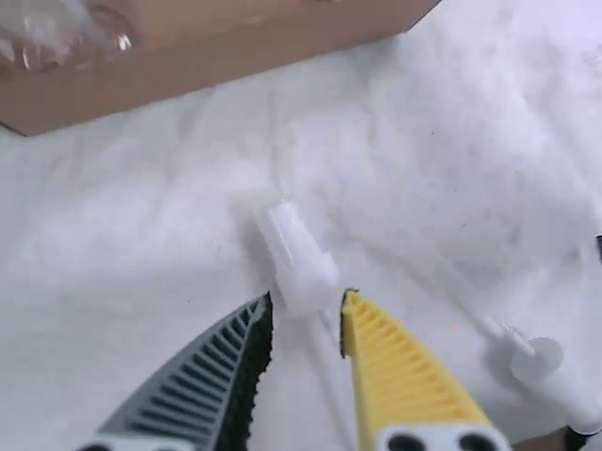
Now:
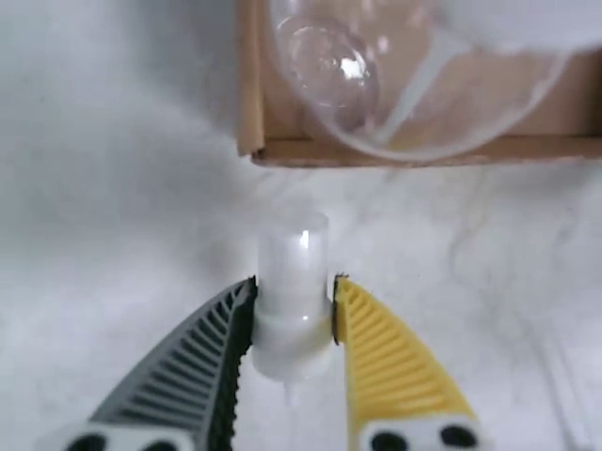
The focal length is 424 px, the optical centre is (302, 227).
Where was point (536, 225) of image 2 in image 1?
[341, 147]
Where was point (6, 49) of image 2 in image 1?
out of view
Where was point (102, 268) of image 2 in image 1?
out of view
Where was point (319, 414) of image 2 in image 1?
hidden
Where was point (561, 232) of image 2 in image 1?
[366, 146]
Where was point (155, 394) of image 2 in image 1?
on the gripper
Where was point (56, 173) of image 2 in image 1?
out of view
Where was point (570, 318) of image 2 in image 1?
[411, 220]
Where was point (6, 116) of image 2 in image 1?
out of view
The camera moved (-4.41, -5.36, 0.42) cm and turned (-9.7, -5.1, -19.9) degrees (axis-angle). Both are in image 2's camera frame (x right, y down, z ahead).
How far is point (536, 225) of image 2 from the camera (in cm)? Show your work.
Same point in image 1: (341, 147)
Lens distortion: small
With the camera's turn undone = (341, 147) rotated by (9.7, 5.1, 19.9) degrees = (421, 95)
Parallax in y = 95 - 225 = -130 px
Pixels from centre = 95 - 227 = -132 px
Depth = (focal length * move down - pixels from centre * move ahead) / parallax = (424 * (-5.36) - (-132) * 0.42) / (-130) = (-2272.64 - (-55.44)) / (-130) = -2217.2 / (-130) = 17.1 cm
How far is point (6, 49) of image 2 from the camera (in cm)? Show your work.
Same point in image 1: out of view, so can't triangulate
Depth ~ 13.4 cm
